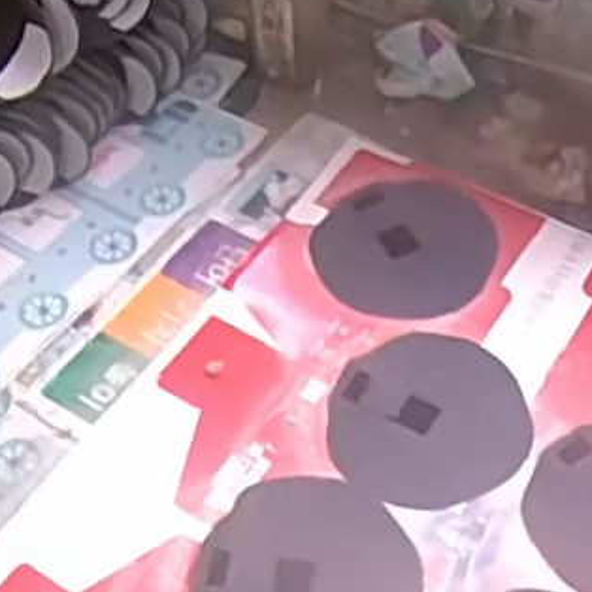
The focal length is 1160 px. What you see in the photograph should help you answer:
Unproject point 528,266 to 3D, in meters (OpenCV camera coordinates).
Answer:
(0.192, -0.024, 0.945)

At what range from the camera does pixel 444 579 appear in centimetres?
76.3

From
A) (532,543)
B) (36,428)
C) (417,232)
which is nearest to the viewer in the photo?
(532,543)

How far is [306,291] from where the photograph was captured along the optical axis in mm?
948

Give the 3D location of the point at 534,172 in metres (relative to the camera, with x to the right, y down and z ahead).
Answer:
(0.214, -0.111, 1.030)

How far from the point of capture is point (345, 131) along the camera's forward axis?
1090 millimetres

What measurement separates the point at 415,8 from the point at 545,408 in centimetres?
49.0

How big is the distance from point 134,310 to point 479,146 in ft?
1.16

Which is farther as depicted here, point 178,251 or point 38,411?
point 178,251

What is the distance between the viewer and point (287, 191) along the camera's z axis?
1021 mm

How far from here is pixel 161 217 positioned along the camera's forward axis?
3.332 feet

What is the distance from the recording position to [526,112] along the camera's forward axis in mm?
1064

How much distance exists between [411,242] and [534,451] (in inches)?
8.89

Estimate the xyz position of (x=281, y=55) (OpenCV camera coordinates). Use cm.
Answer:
(-1.3, -22.8, 110.2)

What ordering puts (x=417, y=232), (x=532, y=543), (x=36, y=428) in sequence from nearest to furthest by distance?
(x=532, y=543), (x=36, y=428), (x=417, y=232)

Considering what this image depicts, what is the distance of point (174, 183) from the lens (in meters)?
1.04

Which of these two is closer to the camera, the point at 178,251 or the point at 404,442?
the point at 404,442

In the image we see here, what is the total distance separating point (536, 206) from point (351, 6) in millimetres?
329

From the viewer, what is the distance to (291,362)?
2.920 ft

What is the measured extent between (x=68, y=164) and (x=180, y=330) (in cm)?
21.0

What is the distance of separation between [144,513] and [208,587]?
74 mm

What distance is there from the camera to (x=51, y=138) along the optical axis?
99.7 cm

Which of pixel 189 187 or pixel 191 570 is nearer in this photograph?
pixel 191 570
